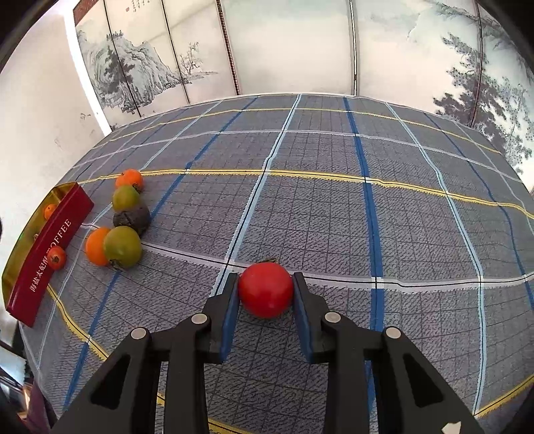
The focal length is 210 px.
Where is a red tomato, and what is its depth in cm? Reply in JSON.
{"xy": [266, 289], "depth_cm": 10.1}
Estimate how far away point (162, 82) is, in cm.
93.5
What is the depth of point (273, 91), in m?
0.72
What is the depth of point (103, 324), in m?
0.12
